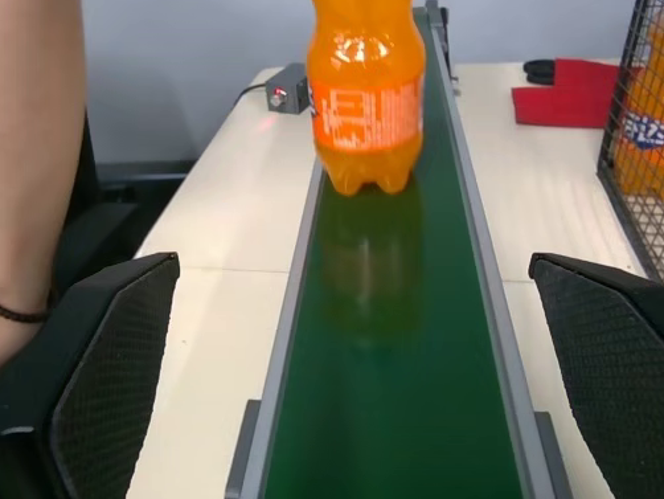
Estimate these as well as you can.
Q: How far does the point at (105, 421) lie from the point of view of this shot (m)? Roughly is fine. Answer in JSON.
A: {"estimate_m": 0.07}
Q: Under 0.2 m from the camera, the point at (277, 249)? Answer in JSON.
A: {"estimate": false}
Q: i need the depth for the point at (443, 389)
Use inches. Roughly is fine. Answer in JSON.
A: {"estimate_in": 8}
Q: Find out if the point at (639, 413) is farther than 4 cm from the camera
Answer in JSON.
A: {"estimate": true}
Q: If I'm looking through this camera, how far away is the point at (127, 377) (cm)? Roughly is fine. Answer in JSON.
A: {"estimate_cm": 7}
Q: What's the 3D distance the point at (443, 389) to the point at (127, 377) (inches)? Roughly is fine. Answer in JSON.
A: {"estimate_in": 6}
